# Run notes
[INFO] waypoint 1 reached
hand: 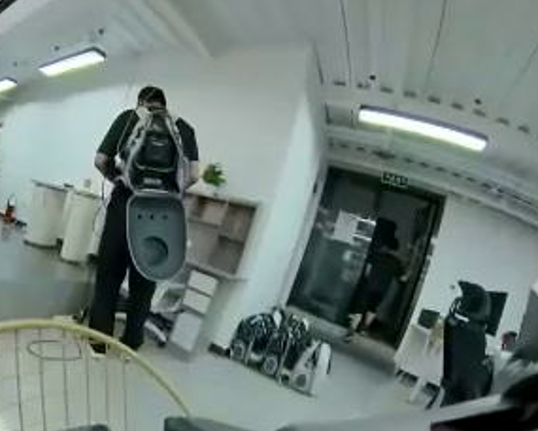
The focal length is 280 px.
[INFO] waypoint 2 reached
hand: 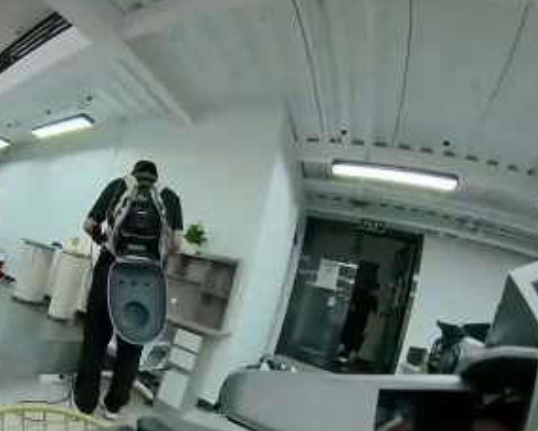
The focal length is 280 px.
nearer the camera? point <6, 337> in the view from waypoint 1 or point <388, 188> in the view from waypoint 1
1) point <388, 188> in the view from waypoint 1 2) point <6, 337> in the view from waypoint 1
2

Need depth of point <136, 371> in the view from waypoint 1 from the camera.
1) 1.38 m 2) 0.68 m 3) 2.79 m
1

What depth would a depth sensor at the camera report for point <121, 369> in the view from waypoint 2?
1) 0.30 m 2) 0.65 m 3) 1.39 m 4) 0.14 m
3

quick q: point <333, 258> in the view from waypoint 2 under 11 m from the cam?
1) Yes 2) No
1

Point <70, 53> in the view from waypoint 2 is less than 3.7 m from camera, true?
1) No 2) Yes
2

